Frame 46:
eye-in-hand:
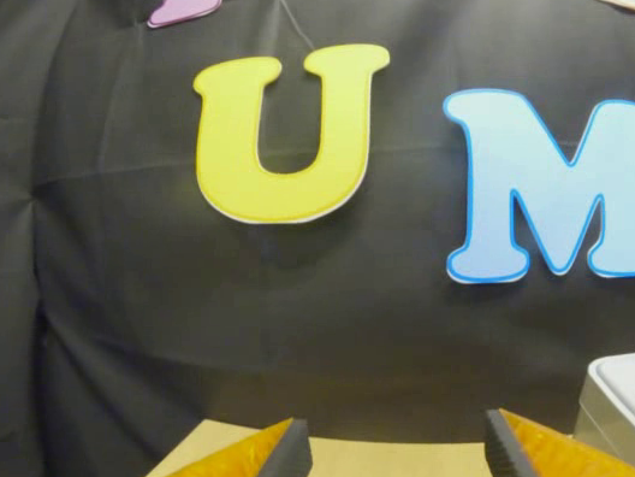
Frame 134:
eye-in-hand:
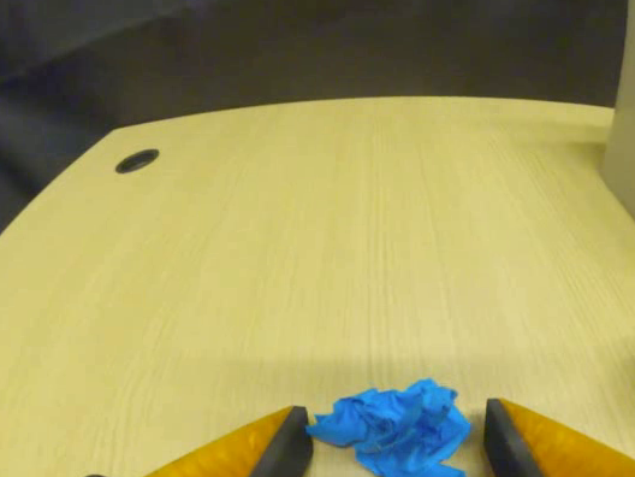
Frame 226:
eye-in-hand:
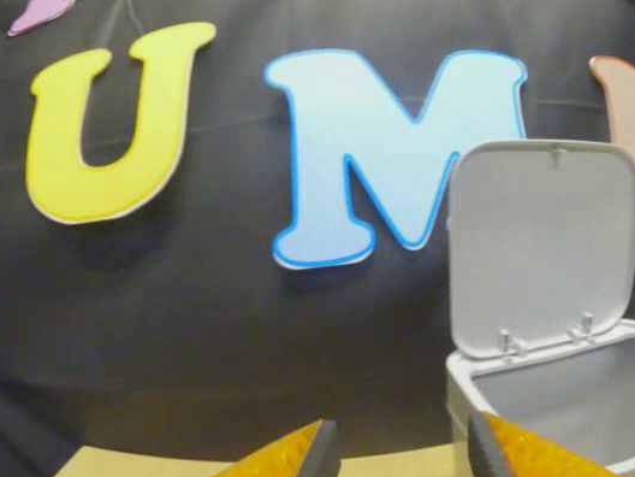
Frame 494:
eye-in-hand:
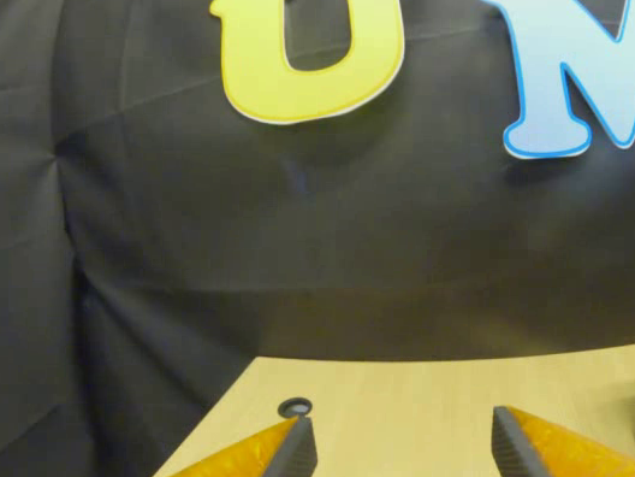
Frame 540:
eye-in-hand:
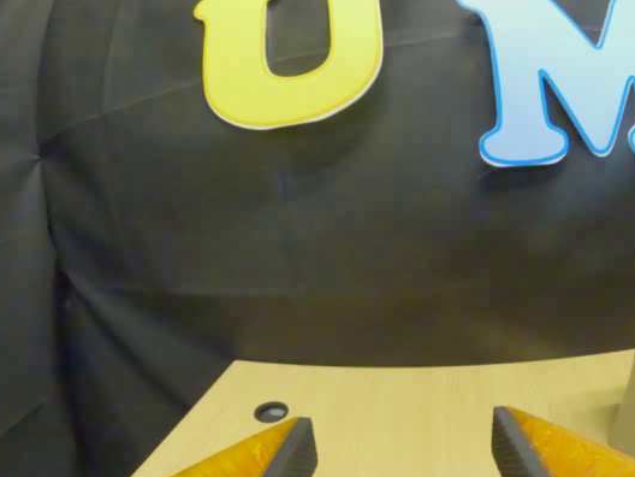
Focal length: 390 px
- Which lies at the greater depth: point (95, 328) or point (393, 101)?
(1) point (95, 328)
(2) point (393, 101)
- 1
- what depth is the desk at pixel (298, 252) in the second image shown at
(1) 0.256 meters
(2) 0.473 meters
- 1
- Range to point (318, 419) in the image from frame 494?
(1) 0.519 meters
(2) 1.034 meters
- 1
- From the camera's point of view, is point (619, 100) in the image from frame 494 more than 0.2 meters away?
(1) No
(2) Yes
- 2
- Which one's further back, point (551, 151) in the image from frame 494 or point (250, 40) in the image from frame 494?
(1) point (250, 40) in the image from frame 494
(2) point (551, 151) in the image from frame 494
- 1
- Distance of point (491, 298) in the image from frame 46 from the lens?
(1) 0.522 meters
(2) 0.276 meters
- 1
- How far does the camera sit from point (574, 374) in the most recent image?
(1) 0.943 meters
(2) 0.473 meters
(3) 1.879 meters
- 2
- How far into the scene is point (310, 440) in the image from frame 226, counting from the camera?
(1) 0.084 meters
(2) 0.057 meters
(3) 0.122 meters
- 3
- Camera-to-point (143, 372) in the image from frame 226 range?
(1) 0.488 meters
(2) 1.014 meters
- 1
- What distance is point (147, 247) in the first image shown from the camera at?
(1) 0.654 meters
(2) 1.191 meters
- 1
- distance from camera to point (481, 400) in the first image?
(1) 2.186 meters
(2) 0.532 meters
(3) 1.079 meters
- 2
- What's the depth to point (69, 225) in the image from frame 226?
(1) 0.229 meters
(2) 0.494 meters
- 2
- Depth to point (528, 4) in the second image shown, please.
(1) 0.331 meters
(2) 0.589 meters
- 1
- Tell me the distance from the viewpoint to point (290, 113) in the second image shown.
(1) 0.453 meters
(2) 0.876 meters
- 1
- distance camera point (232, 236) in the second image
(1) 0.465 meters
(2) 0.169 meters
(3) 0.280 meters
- 3
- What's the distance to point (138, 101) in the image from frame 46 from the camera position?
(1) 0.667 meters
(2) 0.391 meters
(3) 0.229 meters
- 1
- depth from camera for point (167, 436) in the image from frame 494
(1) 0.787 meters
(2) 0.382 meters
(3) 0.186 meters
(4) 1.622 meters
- 1
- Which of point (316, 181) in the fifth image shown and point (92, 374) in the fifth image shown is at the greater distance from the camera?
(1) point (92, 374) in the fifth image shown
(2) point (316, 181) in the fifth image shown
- 1
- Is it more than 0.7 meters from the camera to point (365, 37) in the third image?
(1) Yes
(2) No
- 2
